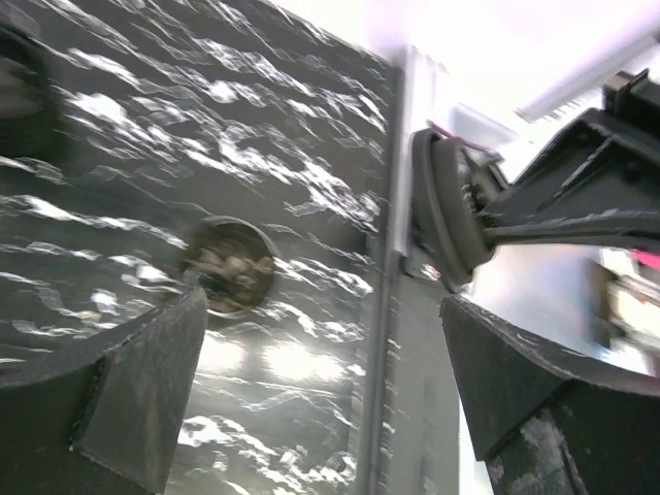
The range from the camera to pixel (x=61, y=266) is 0.370 m.
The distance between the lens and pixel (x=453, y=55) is 0.705 m.
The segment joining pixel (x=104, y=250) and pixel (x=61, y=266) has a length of 0.039 m.
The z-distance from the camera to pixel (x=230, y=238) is 0.453 m.
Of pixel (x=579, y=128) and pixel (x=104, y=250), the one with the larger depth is pixel (x=104, y=250).
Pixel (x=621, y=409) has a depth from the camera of 0.060 m.
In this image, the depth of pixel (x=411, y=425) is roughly 0.494 m.
